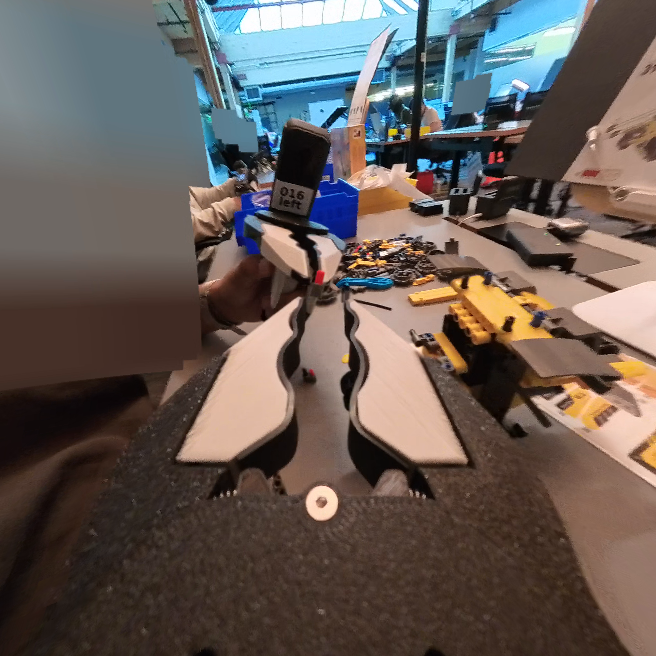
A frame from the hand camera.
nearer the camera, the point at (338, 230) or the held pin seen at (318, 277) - the held pin seen at (318, 277)
